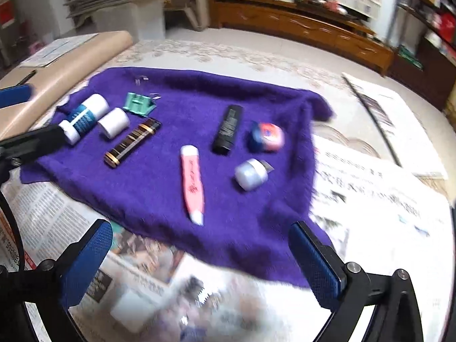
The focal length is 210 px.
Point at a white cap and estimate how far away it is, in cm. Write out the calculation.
Position in the image: (113, 121)
Edge pixels: (102, 132), (126, 113)
Size in pixels = √((126 − 102)² + (132 − 113)²) = 31 px
True size ≈ 3.7 cm
Distance = focal length × true size ÷ size in pixels = 210 × 3.7 ÷ 31 = 25.1 cm
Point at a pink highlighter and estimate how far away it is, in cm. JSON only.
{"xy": [193, 188], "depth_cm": 18.5}
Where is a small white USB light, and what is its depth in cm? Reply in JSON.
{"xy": [251, 174], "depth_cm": 18.3}
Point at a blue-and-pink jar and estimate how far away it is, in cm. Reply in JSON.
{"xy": [267, 136], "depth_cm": 21.1}
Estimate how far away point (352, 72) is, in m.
1.211
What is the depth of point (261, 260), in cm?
13.4
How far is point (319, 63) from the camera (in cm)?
126.5
